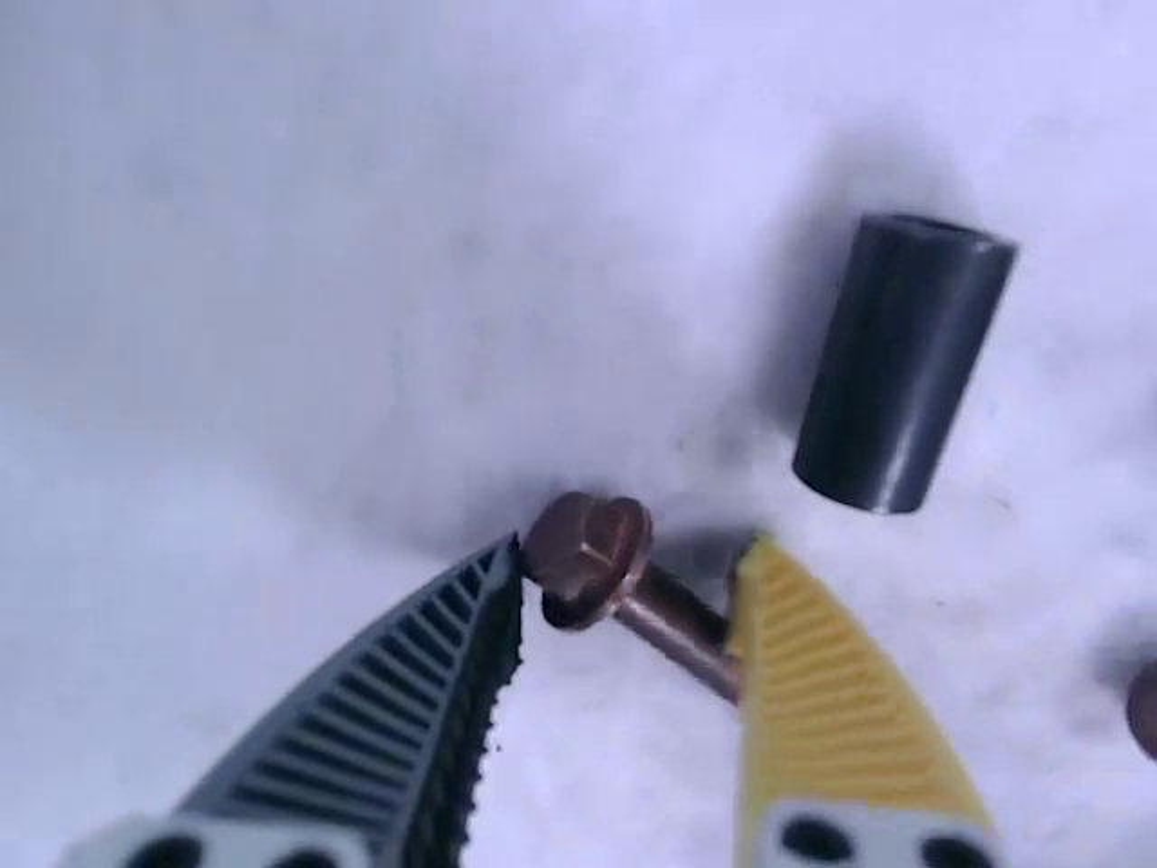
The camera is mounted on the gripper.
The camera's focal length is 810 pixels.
1. longest dimension the loose black sleeve
Use mm.
37
2. how far away is the copper bolt from the camera in this shot
Use mm.
110
3. Could you work out the distance between the copper bolt at pixel (615, 586) and the loose black sleeve at pixel (903, 362) (mm)?
47
4. How wide is the loose black sleeve where the fingers would close on it (mm)?
18
5. What's the distance to the loose black sleeve from the camera position (mm)?
100
